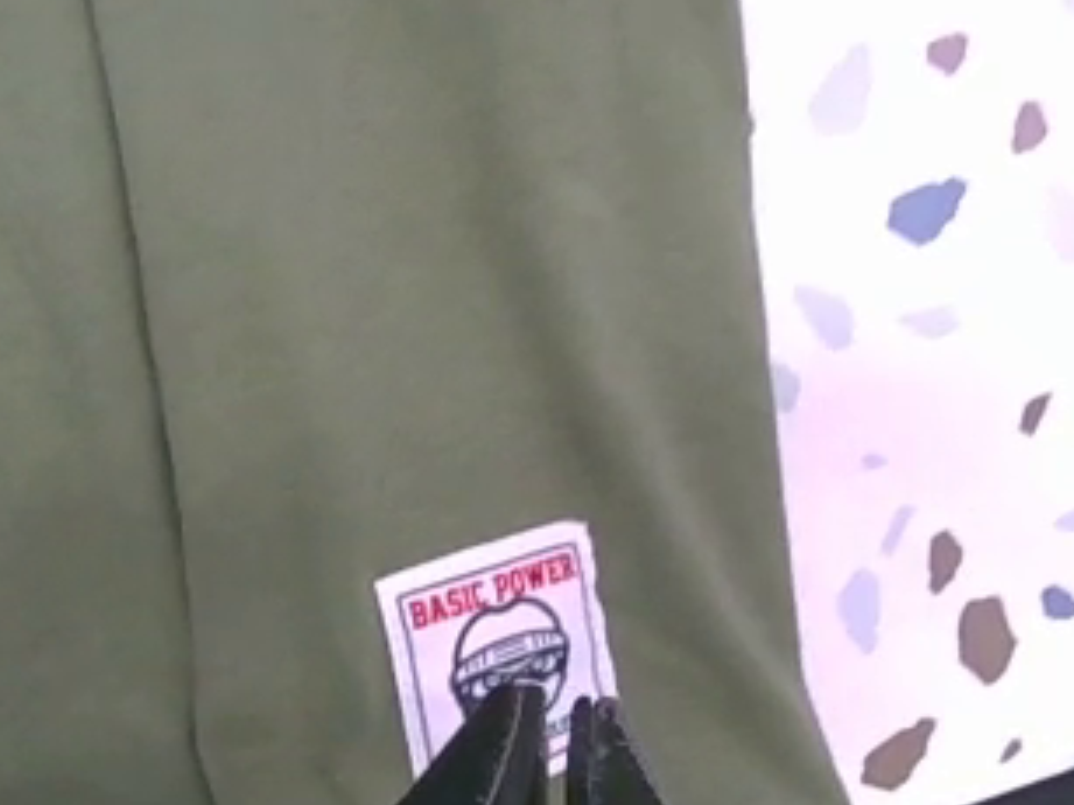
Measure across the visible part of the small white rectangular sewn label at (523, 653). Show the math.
Real size ≈ 3.7 cm
Edges: (398, 681), (603, 637)
Apparent size = √((603 − 398)² + (681 − 637)²) = 210 px
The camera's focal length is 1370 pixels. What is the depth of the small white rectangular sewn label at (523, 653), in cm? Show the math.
Distance from the camera = focal length × real size ÷ apparent size = 1370 × 3.7 ÷ 210 = 24.1 cm
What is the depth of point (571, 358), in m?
0.235
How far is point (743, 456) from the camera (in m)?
0.252
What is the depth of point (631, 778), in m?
0.116
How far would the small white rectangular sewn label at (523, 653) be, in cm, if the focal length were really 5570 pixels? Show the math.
Distance from the camera = focal length × real size ÷ apparent size = 5570 × 3.7 ÷ 210 = 98.1 cm
